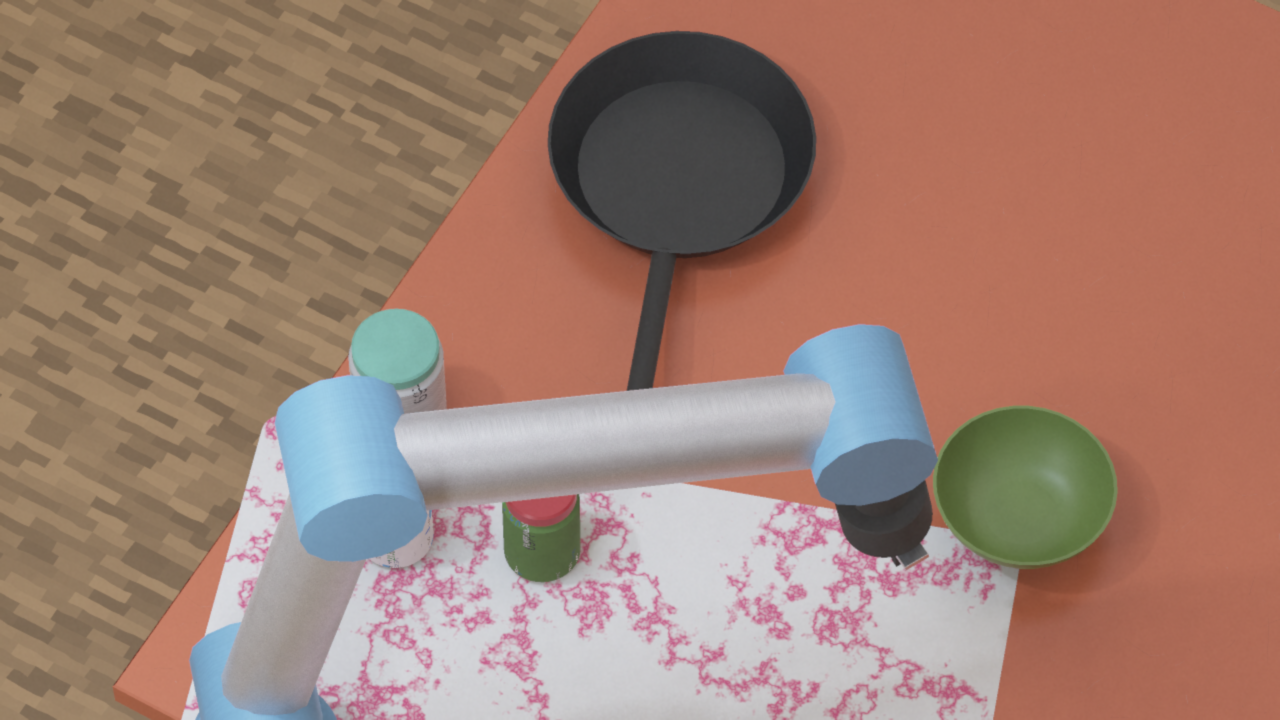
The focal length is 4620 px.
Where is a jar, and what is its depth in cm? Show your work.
Position in the image: (542, 536)
Endpoints: (503, 540), (579, 537)
Apparent span = sqrt((579 - 503)^2 + (540 - 537)^2) = 76 px
True span: about 6.4 cm
Distance from the camera = focal length * true span / apparent span = 4620 * 6.4 / 76 = 389.1 cm
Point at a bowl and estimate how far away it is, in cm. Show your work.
Position in the image: (1024, 486)
Endpoints: (962, 424), (1085, 547)
Apparent span = sqrt((1085 - 962)^2 + (547 - 424)^2) = 174 px
True span: about 14.9 cm
Distance from the camera = focal length * true span / apparent span = 4620 * 14.9 / 174 = 395.6 cm
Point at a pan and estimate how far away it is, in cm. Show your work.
Position in the image: (679, 155)
Endpoints: (552, 112), (729, 248)
Apparent span = sqrt((729 - 552)^2 + (248 - 112)^2) = 223 px
True span: about 20.2 cm
Distance from the camera = focal length * true span / apparent span = 4620 * 20.2 / 223 = 418.5 cm
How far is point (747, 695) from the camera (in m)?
3.878
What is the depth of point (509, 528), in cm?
387.5
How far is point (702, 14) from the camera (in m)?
4.245
